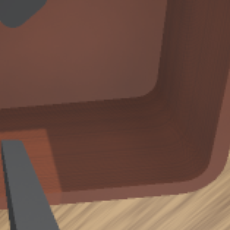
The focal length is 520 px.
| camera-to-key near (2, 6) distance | 9.1 inches |
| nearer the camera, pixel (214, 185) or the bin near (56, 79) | the bin near (56, 79) |
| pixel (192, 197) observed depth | 13.6 inches |
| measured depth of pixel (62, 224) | 13.1 inches |
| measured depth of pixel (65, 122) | 10.3 inches |
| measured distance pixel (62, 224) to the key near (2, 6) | 6.2 inches |
